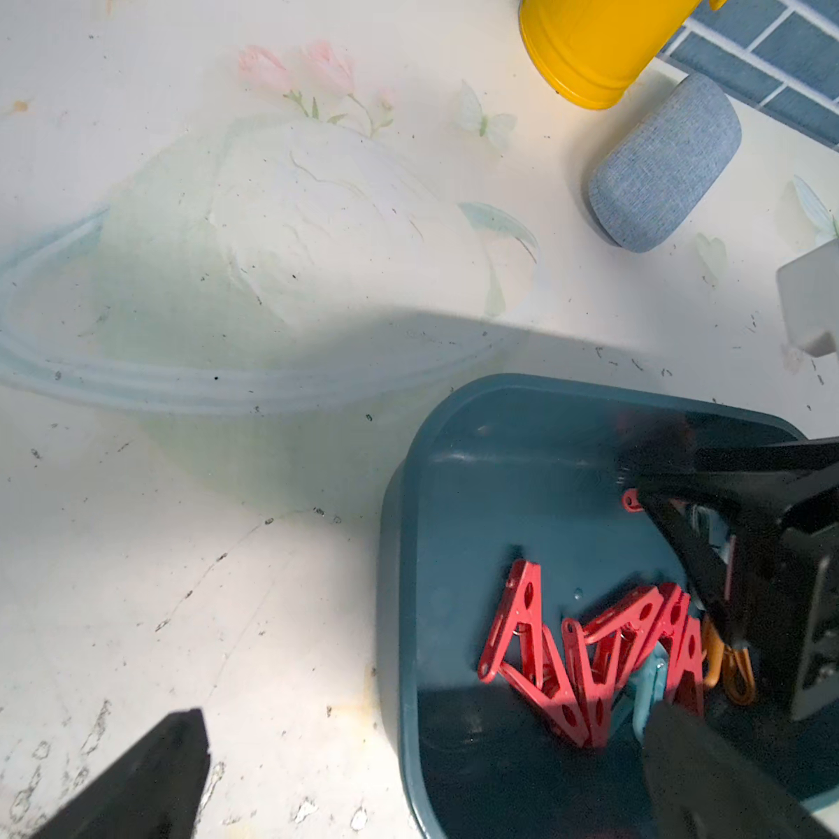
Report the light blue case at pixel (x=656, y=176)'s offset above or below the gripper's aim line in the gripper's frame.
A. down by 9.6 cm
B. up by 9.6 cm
B
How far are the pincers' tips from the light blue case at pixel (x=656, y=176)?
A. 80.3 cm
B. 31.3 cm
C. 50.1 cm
B
